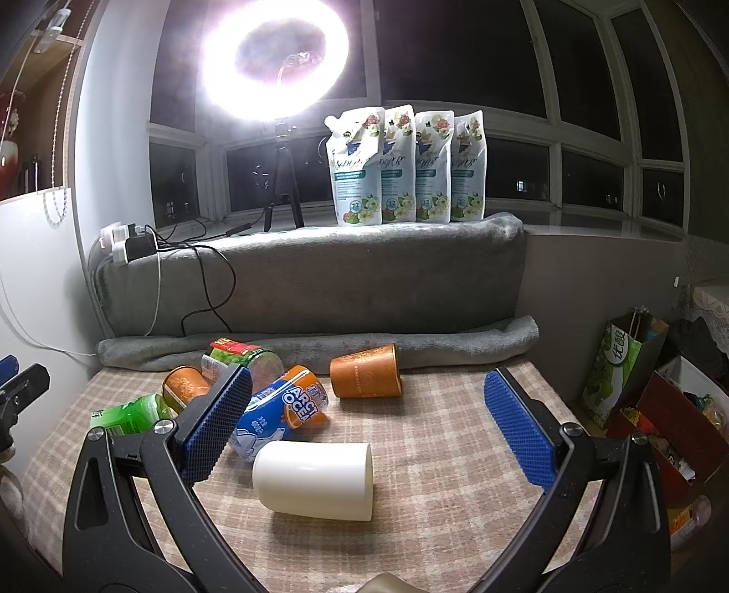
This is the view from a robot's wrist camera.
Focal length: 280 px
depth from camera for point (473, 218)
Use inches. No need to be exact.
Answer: 20 inches.
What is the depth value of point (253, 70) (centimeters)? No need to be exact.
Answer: 38 centimeters.
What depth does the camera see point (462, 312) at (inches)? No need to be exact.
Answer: 17 inches.
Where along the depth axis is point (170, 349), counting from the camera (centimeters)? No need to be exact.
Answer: 40 centimeters.
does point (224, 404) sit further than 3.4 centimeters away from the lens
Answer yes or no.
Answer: Yes.
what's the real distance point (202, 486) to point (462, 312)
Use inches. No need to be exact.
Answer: 17 inches.
